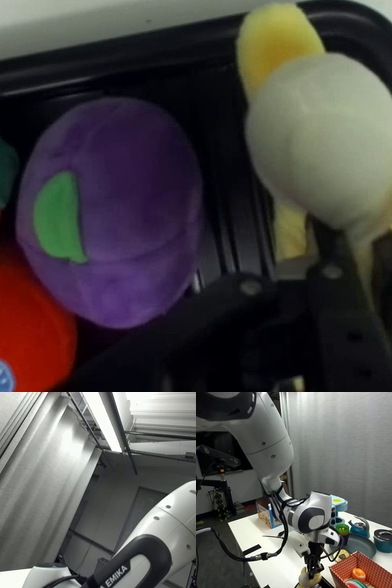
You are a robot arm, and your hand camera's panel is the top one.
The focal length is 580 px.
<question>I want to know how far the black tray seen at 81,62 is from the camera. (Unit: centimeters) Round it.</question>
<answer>22 centimeters</answer>
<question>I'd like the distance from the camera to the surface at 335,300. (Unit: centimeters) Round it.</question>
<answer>11 centimeters</answer>
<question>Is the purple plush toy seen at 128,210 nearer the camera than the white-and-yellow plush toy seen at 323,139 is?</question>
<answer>no</answer>
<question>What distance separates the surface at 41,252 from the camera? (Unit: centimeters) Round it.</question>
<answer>19 centimeters</answer>
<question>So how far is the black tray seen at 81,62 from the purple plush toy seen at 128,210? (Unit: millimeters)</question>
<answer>70 millimeters</answer>
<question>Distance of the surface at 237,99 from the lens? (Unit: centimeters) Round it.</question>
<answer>24 centimeters</answer>
